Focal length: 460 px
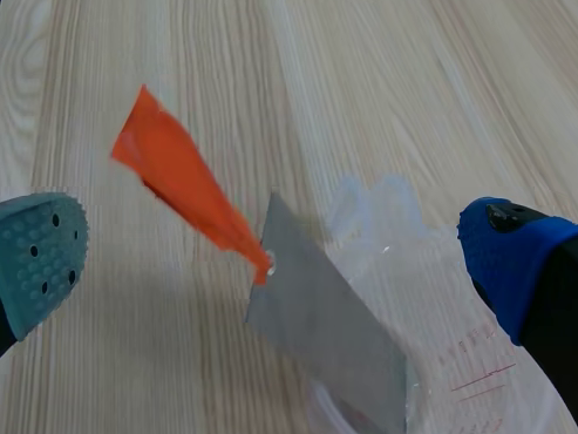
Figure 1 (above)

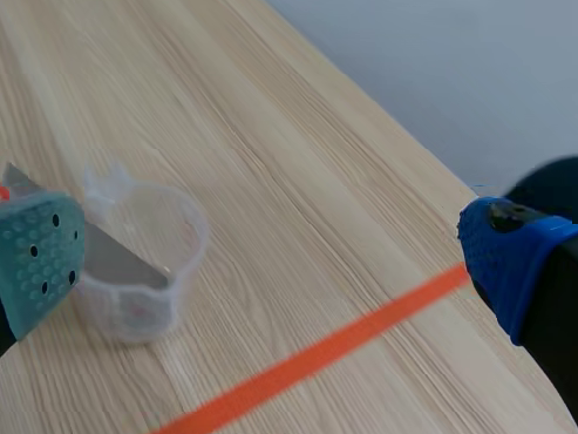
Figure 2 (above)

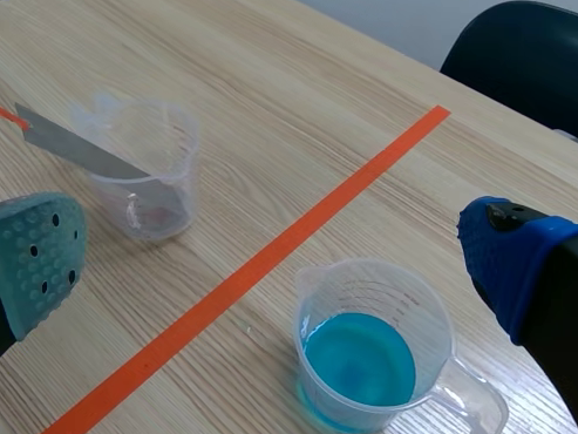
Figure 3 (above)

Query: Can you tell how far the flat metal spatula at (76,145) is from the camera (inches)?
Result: 14in
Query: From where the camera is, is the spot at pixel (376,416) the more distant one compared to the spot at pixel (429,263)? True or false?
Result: false
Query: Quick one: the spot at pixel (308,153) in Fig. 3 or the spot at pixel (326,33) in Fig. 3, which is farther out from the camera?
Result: the spot at pixel (326,33) in Fig. 3
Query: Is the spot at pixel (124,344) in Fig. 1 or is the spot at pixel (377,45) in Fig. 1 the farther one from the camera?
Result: the spot at pixel (377,45) in Fig. 1
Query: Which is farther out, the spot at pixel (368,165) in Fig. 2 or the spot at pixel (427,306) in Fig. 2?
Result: the spot at pixel (368,165) in Fig. 2
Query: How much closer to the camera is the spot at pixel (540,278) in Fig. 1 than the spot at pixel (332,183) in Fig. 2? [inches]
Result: 16in
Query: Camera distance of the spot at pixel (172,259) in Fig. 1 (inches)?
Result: 10in
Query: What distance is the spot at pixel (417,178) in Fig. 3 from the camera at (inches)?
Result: 18in
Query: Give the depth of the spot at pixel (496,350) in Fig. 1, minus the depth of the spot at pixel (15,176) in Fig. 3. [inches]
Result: -7in
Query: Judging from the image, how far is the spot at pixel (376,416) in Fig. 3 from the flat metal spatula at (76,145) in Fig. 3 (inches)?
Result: 11in
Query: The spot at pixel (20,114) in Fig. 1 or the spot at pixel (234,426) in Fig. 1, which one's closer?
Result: the spot at pixel (234,426) in Fig. 1
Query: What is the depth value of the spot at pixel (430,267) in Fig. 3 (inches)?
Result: 15in
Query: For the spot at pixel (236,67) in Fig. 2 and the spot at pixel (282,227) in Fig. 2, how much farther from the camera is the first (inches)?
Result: 7in
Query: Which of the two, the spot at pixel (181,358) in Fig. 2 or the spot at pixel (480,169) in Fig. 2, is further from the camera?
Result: the spot at pixel (480,169) in Fig. 2
